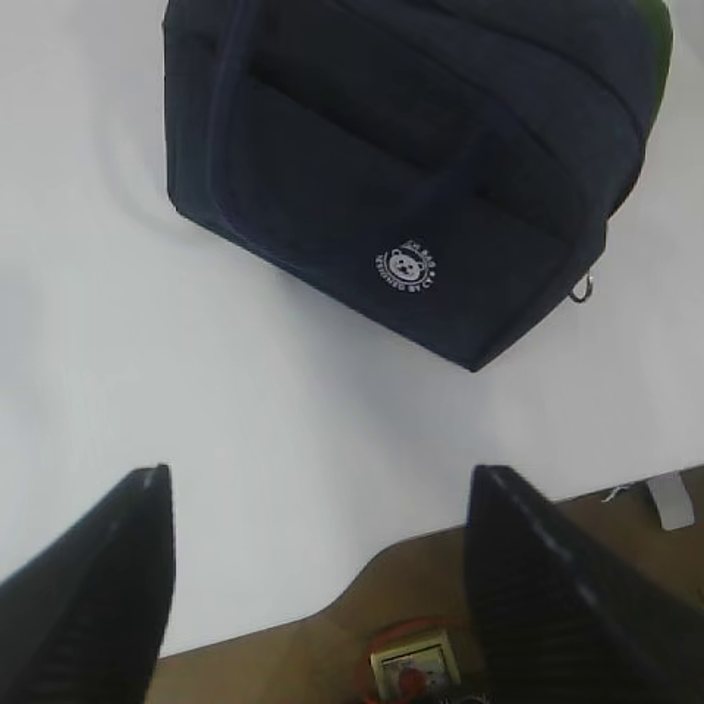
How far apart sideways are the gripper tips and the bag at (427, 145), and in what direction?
Right: 5.0cm
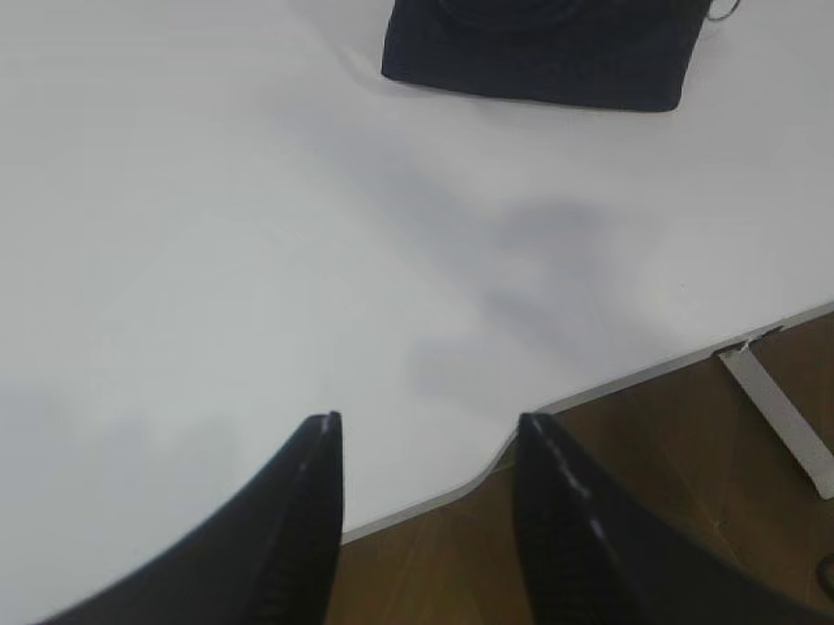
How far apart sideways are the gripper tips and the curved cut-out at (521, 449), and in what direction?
Right: 1.5cm
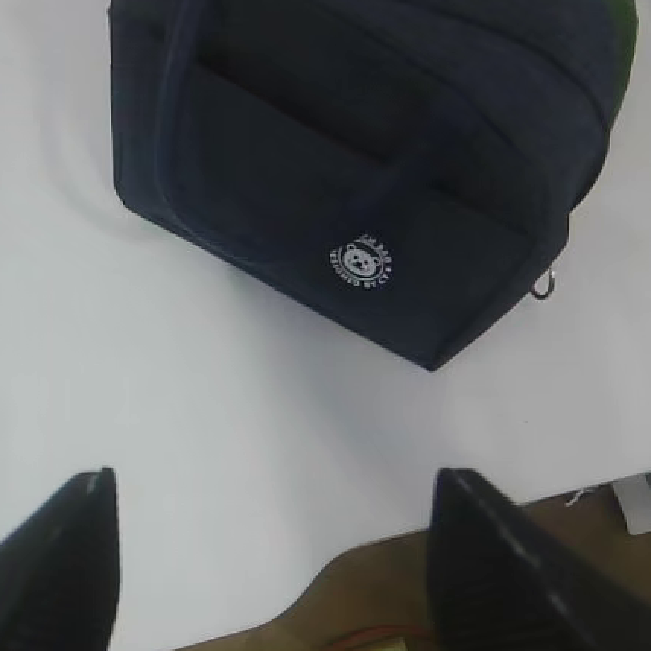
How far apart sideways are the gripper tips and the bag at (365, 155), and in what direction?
Right: 4.3cm
